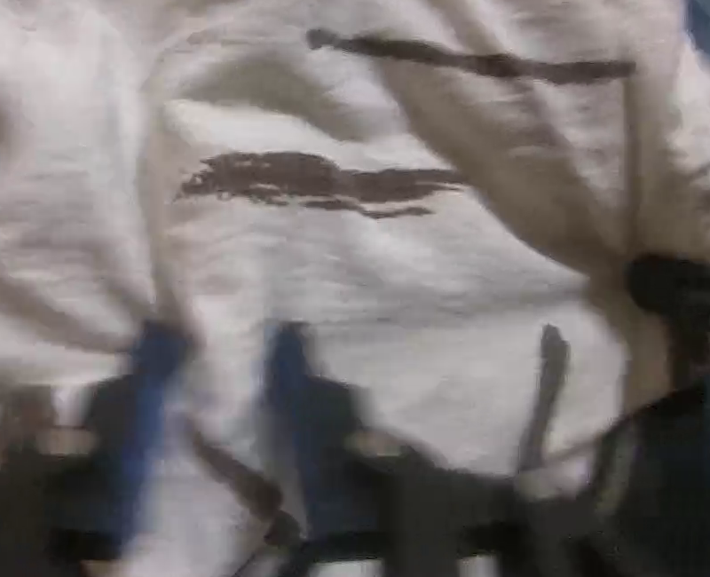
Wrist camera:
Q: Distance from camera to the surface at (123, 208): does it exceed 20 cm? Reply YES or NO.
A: NO
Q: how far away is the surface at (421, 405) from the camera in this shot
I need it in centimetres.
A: Roughly 14.0 cm.
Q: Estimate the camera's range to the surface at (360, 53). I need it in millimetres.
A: Around 132 mm.
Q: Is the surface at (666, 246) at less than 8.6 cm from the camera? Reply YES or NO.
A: NO
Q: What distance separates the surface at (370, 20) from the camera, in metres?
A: The camera is 0.130 m from the surface at (370, 20).
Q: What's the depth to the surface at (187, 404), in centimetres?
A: That's 11.1 cm.
